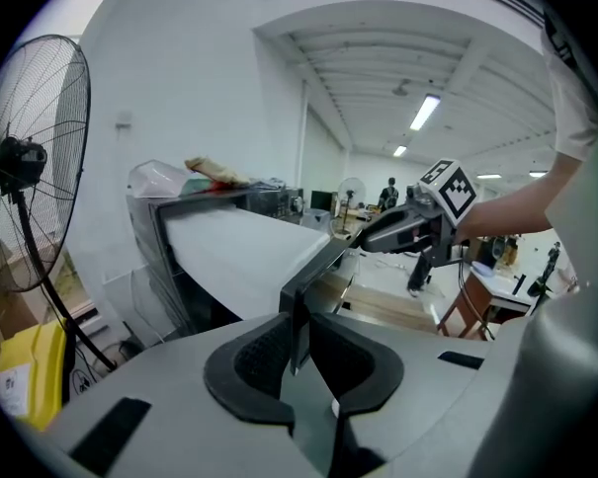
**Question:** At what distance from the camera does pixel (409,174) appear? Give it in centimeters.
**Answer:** 423.1

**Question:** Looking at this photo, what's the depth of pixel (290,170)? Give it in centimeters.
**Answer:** 197.3

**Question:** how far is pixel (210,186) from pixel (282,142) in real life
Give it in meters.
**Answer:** 1.636

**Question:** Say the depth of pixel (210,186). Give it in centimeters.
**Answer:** 36.7

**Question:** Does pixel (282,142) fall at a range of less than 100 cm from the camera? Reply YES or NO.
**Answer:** NO

